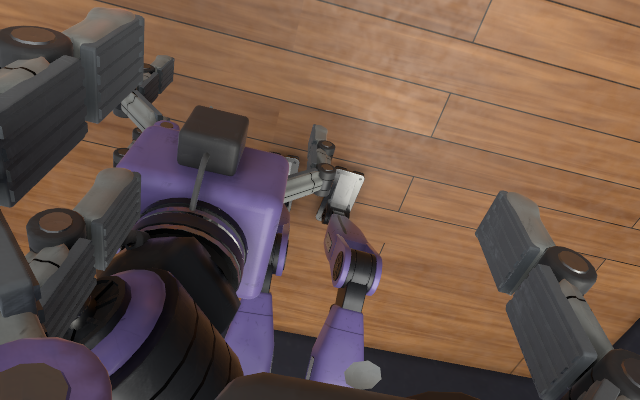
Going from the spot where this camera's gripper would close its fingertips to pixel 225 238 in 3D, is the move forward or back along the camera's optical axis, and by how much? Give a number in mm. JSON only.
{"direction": "forward", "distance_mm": 77}

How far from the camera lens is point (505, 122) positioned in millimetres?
1306

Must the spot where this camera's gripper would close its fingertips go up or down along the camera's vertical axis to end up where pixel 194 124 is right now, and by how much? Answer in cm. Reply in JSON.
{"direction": "up", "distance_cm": 3.3}

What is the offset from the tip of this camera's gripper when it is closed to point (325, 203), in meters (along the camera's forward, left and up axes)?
(1.304, -0.017, -0.018)

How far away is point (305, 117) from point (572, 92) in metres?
0.73

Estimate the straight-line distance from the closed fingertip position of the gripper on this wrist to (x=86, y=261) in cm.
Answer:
7.5

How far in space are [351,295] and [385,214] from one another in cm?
56.5

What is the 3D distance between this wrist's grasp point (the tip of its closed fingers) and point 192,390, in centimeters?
9.2

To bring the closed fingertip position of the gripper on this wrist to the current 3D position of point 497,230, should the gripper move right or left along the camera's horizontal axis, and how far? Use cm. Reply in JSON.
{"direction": "right", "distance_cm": 5.8}

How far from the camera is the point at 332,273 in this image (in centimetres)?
105.9

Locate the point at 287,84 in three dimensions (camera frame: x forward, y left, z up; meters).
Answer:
(1.261, 0.089, 0.317)

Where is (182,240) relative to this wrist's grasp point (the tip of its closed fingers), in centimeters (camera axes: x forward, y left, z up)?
(5.6, 6.3, -2.6)

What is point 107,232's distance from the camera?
14.0cm

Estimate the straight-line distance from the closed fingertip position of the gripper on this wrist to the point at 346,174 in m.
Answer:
1.24

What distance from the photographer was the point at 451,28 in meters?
1.16

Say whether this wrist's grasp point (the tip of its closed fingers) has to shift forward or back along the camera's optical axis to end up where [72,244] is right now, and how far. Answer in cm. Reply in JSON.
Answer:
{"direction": "back", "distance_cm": 2.3}

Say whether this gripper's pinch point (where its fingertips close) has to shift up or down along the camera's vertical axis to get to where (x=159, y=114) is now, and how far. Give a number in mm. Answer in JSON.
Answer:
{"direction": "up", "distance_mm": 47}

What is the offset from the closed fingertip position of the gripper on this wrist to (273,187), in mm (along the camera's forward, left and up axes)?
(97, 26, 0)

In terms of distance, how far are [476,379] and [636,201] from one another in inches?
36.86

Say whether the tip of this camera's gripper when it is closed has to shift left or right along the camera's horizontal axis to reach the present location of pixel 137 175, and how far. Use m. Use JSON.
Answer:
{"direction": "left", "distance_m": 0.063}
